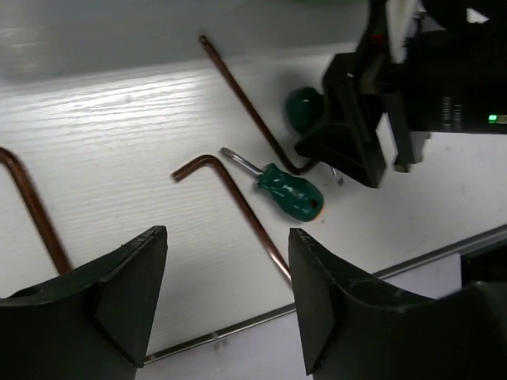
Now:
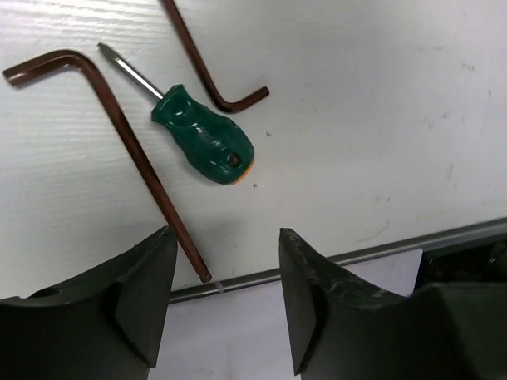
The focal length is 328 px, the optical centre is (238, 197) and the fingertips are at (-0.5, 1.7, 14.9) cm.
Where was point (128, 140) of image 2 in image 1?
[241, 202]
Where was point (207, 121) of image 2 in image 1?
[292, 183]
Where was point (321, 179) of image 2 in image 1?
[369, 209]
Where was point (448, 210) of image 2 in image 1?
[471, 219]
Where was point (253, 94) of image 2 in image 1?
[311, 160]
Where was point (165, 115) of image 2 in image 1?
[268, 183]
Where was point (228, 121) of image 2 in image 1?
[304, 180]
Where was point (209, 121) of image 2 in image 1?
[293, 182]
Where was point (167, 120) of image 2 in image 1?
[269, 186]
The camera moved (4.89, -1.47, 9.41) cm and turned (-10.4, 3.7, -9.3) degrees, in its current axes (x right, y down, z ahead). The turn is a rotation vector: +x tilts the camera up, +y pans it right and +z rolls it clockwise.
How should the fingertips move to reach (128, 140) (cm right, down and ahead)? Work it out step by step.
Same point in image 1: (241, 202)
Lens distortion: small
Corrected for the turn = (241, 202) rotated by (10.4, -3.7, 9.3) degrees = (224, 141)
Parallax in x = 224 − 128 = 96 px
Pixels from centre = 224 − 238 = -14 px
Depth = (focal length × move right − pixels from centre × move ahead) ÷ parallax = (328 × 4.89 − (-14) × 9.41) ÷ 96 = (1603.92 − (-131.74)) ÷ 96 = 1735.66 ÷ 96 = 18.1 cm
Right of the camera = (x − centre x) × depth ÷ focal length = (128 − 238) × 18.1 ÷ 328 = -6.1 cm
Down from the camera = (y − centre y) × depth ÷ focal length = (140 − 197) × 18.1 ÷ 328 = -3.1 cm
Offset = (right, down, depth) − fingertips = (-6.1, -3.1, 18.1) − (-0.5, 1.7, 14.9) = (-5.6, -4.8, 3.2) cm
Is that point where the fingertips would close? no
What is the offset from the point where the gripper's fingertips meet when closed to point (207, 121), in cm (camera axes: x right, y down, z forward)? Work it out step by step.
Same point in image 1: (292, 183)
Lens distortion: small
Corrected for the turn = (292, 183) rotated by (10.4, -3.7, 9.3) degrees = (278, 130)
Parallax in x = 278 − 207 = 71 px
Pixels from centre = 278 − 238 = 40 px
Depth = (focal length × move right − pixels from centre × move ahead) ÷ parallax = (328 × 4.89 − 40 × 9.41) ÷ 71 = (1603.92 − 376.4) ÷ 71 = 1227.52 ÷ 71 = 17.3 cm
Right of the camera = (x − centre x) × depth ÷ focal length = (207 − 238) × 17.3 ÷ 328 = -1.6 cm
Down from the camera = (y − centre y) × depth ÷ focal length = (121 − 197) × 17.3 ÷ 328 = -4.0 cm
Offset = (right, down, depth) − fingertips = (-1.6, -4.0, 17.3) − (-0.5, 1.7, 14.9) = (-1.1, -5.7, 2.4) cm
Is that point where the fingertips would close? no
